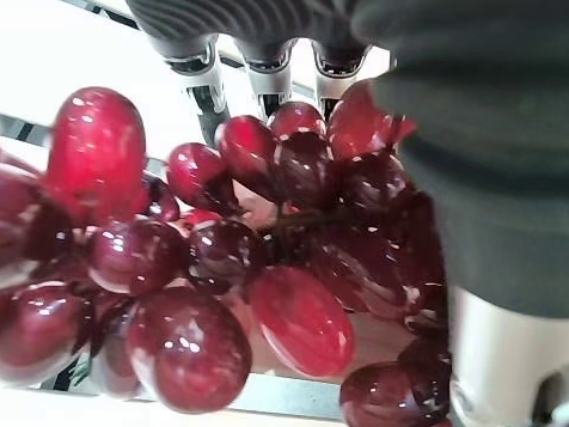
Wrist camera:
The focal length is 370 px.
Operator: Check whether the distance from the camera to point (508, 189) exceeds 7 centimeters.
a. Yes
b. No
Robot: b. No
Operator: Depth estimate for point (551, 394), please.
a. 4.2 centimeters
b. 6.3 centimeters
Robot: b. 6.3 centimeters
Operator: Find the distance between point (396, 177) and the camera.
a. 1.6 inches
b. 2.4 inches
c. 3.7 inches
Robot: c. 3.7 inches
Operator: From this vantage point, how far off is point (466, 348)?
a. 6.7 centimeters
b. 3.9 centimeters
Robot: a. 6.7 centimeters
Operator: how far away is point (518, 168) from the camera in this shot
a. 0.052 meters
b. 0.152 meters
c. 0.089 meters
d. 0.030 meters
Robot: a. 0.052 meters
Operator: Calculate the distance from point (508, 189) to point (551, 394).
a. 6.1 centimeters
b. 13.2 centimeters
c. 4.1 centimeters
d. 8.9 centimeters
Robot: c. 4.1 centimeters
